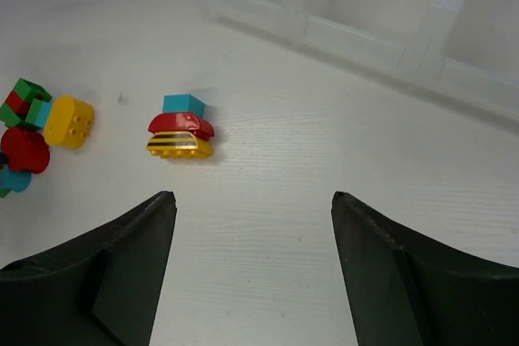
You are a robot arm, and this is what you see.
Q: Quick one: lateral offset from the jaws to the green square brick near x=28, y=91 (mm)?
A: 290 mm to the left, roughly.
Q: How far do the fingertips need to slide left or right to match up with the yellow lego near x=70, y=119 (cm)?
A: 21.6 cm to the left.
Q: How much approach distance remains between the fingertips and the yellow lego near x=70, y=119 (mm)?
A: About 218 mm, forward only.
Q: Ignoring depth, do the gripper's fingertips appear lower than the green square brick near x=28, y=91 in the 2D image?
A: Yes.
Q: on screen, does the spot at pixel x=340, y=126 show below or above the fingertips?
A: The spot at pixel x=340, y=126 appears above the fingertips in the shot.
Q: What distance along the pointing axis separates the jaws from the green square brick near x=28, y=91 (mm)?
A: The green square brick near x=28, y=91: 272 mm.
